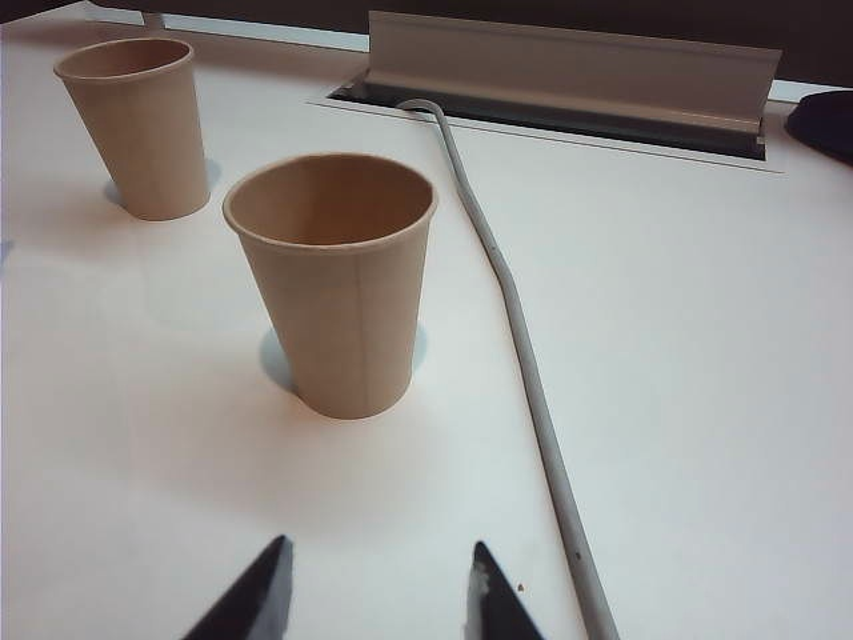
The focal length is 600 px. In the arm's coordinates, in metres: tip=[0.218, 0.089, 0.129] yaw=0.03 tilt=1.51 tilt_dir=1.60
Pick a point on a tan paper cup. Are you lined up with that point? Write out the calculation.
Tan paper cup: at (340, 286)
Going straight down, the gripper lands: below the picture
Error right in the picture: about -0.026 m
Error up in the picture: about 0.118 m
Picture right, in the arm's axes = (cos(yaw), sin(yaw)) = (cos(0.03), sin(0.03)) = (1.000, 0.030)
Picture up, in the arm's axes = (-sin(yaw), cos(yaw)) = (-0.030, 1.000)
Move = error right * picture right + error up * picture up = -0.026 * (1.000, 0.030) + 0.118 * (-0.030, 1.000) = (-0.030, 0.117) m
Goal = tip + move = (0.218, 0.089) + (-0.030, 0.117) = (0.188, 0.206) m
Distance to move = sqrt((-0.030)^2 + 0.117^2) = 0.121 m
Lined up (within 0.02 m)? 0.121 >= 0.02, so no
